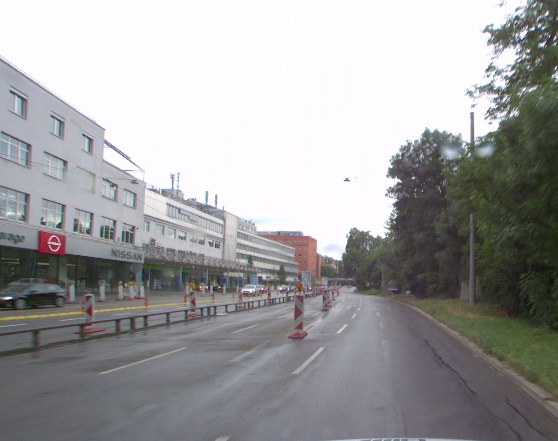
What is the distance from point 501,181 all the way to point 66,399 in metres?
10.5

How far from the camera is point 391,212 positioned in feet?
115

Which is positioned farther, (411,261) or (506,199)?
(411,261)

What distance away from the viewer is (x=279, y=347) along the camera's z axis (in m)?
10.5

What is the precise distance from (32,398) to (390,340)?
25.3 ft

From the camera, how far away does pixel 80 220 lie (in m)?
45.2

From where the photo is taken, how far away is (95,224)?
47644mm

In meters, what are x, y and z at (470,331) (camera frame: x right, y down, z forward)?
(5.47, 3.06, 10.63)

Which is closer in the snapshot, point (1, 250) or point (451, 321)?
point (451, 321)

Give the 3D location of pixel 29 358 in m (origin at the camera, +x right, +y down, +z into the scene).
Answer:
(-5.32, 3.14, 10.70)

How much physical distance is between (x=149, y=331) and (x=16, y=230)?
2566 centimetres

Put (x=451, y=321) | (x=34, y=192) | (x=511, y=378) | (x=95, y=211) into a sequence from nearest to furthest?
(x=511, y=378) → (x=451, y=321) → (x=34, y=192) → (x=95, y=211)

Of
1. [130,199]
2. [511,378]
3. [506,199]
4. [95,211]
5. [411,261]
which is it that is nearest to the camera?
[511,378]

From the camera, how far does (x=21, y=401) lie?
257 inches

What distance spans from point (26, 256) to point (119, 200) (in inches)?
593

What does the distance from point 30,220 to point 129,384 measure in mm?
35651

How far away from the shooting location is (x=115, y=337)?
46.9 feet

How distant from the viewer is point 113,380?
758 centimetres

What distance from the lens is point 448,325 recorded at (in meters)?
13.1

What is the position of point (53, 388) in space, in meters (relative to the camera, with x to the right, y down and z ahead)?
(-3.32, 2.60, 7.20)

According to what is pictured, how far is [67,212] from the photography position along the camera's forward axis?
4331 cm

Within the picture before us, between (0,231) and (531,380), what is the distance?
38.0 metres

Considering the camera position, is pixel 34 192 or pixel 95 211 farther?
pixel 95 211
